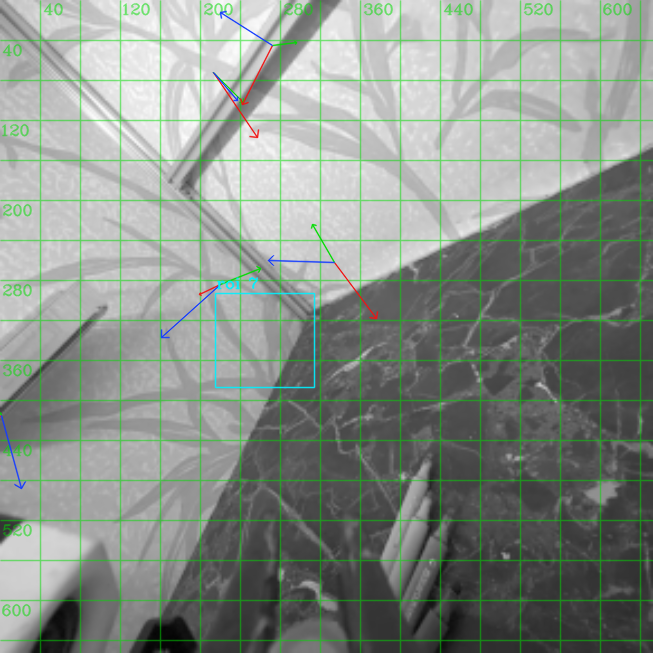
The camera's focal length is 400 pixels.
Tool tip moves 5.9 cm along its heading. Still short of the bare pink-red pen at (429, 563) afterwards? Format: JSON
{"value": true}
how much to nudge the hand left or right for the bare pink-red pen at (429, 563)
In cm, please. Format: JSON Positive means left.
{"left_cm": -10.2}
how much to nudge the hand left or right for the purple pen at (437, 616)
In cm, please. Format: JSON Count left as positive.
{"left_cm": -9.9}
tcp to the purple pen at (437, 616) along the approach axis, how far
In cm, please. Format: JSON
{"value_cm": 9.6}
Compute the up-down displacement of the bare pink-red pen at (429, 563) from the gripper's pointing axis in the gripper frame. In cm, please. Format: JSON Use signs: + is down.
{"down_cm": 22.5}
